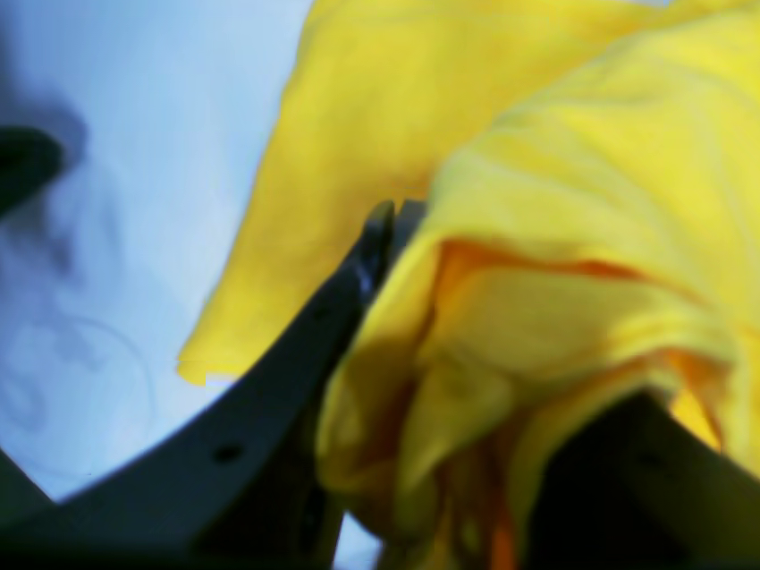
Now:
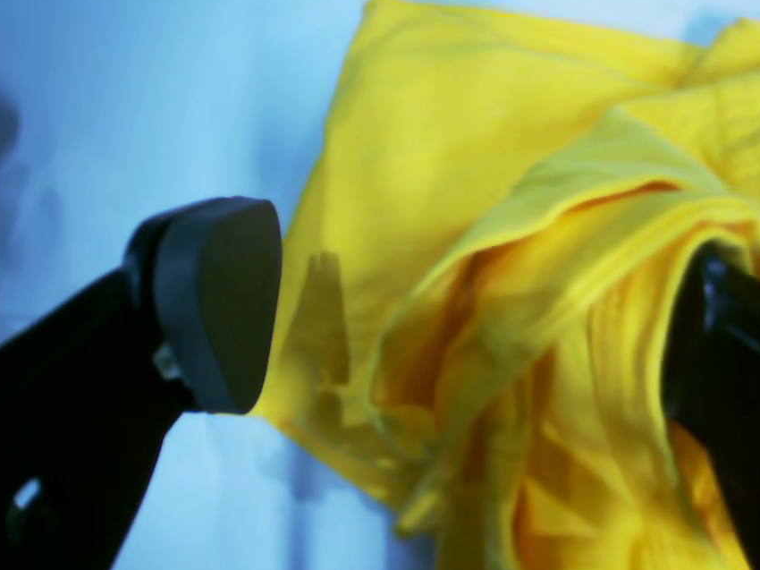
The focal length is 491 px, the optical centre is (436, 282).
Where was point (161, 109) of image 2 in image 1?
[131, 84]
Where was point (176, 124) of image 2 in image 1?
[147, 99]
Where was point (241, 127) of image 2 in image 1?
[210, 98]
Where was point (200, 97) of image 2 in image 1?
[168, 70]
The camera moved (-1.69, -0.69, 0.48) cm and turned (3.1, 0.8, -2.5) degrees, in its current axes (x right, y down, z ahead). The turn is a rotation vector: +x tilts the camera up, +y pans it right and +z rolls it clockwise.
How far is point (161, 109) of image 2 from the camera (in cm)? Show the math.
Match in image 1: (131, 84)
Lens distortion: small
Without the rotation = (131, 84) rotated by (-3.1, -0.8, 2.5) degrees = (136, 100)
Shift in x = 136 - 161 = -25 px
Pixels from centre = 136 - 436 = -300 px
Depth = (focal length * move right - pixels from centre * move ahead) / shift = (491 * (-1.69) - (-300) * 0.48) / (-25) = (-829.79 - (-144)) / (-25) = -685.79 / (-25) = 27.4 cm
